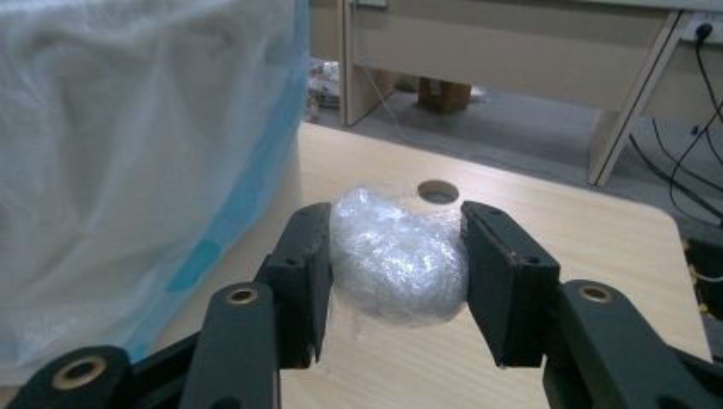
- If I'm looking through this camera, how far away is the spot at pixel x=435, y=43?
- 56.5 inches
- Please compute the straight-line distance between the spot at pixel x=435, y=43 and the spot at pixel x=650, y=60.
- 27.6 inches
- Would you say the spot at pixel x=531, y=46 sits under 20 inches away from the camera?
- No
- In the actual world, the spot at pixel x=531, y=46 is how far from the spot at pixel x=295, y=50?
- 53.8 inches
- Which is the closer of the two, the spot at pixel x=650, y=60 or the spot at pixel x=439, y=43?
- The spot at pixel x=650, y=60
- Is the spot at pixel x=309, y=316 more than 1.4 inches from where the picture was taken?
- Yes
